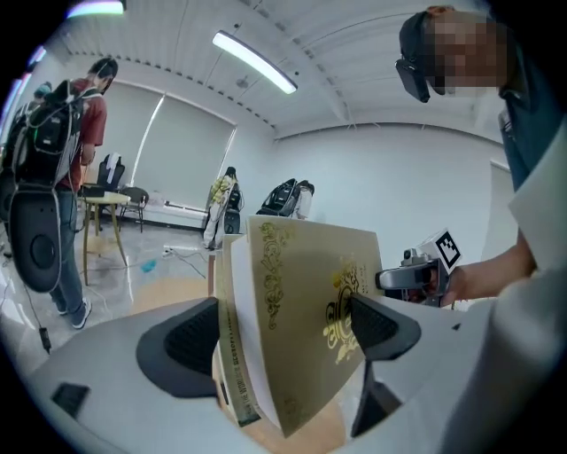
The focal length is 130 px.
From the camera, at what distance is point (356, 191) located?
1.70 metres

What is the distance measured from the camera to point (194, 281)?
674 mm

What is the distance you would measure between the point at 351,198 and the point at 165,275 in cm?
246.4

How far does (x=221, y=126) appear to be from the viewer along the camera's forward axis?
2352mm

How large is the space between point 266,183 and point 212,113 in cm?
203.1

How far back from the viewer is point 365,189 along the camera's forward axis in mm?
1607

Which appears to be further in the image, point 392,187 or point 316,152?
point 316,152

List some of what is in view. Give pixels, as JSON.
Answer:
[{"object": "book", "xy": [301, 328]}]

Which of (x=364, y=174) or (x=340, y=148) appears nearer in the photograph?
(x=364, y=174)

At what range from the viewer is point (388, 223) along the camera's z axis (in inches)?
53.83

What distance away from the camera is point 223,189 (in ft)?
6.37

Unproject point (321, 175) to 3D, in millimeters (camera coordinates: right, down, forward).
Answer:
(609, -901, 2133)

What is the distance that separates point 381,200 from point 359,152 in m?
0.82

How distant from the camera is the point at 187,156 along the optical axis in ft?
7.21

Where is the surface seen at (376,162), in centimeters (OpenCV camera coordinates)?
(124.6, -90.1, 151.9)

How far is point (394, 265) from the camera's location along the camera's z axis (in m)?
1.25

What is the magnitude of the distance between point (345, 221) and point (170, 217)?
3.22 metres

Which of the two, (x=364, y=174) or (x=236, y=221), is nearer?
(x=364, y=174)
